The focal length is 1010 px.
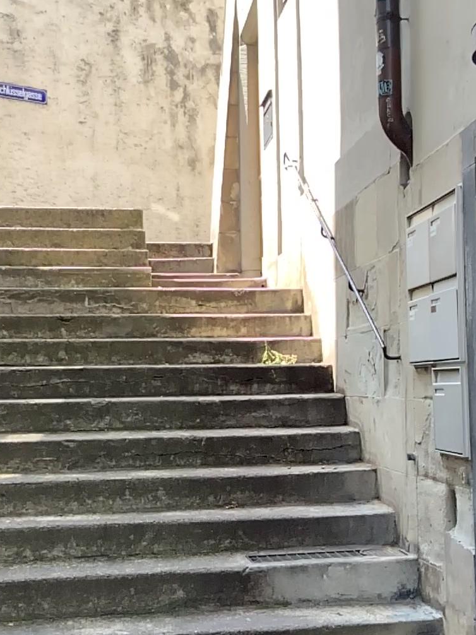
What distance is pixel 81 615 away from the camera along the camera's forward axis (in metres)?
3.79

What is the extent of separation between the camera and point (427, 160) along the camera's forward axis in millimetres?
3954

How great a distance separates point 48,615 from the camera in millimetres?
3780

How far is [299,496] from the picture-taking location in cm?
466

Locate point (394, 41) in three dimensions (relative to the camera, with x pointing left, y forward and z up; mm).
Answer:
(-648, 4284, 1140)

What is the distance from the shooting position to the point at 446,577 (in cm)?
379

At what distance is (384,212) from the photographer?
15.1ft

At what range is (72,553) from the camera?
4.14m

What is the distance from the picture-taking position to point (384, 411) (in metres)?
4.67

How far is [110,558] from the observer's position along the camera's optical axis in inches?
162

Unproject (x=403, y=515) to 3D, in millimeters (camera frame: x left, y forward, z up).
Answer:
(-712, 4308, -851)
